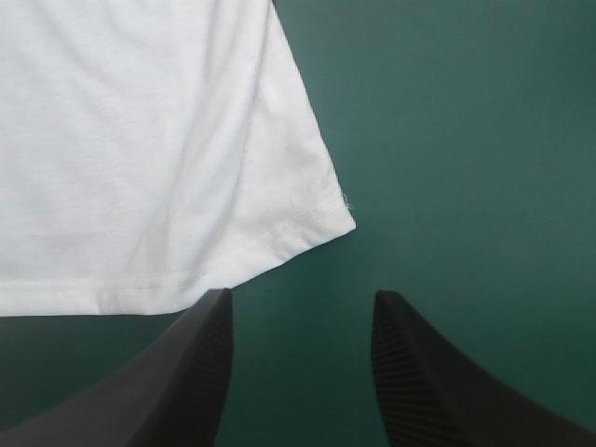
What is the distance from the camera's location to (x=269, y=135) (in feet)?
0.890

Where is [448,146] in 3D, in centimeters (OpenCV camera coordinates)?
(9.0, -3.3, 27.5)

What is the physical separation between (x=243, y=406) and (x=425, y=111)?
208mm

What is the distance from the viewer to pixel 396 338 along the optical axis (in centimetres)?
9.7

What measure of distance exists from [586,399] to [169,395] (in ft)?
0.962

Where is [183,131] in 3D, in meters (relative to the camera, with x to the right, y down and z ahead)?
(-0.066, -0.041, 0.270)

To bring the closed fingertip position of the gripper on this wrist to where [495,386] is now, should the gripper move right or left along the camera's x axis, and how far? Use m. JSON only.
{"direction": "right", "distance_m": 0.032}

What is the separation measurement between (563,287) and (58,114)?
314 millimetres

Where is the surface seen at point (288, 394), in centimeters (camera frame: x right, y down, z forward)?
(-0.5, 11.7, 28.1)

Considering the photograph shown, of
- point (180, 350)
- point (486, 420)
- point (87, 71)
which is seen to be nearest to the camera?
point (486, 420)

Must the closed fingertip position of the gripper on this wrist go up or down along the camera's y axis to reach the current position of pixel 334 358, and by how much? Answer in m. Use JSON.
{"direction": "down", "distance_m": 0.063}

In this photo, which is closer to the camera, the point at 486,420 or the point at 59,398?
the point at 486,420

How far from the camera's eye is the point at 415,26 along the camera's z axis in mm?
273

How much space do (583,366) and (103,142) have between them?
31.2 cm

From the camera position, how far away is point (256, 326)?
10.99 inches

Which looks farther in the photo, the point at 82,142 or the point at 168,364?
the point at 82,142

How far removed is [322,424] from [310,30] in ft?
0.778

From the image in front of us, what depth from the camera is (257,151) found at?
27.2 cm

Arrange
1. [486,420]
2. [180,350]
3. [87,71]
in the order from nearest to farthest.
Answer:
[486,420]
[180,350]
[87,71]

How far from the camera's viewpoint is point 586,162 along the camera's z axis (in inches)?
10.78

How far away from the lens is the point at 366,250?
278 millimetres

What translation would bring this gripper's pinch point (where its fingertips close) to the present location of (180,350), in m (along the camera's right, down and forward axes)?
(-0.023, -0.004, -0.035)

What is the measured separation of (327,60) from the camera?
27.4 centimetres

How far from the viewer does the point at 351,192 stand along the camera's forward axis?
0.908 ft

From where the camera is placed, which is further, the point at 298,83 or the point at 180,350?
the point at 298,83

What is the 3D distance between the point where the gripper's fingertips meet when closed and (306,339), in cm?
16.5

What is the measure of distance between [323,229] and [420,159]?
0.072 metres
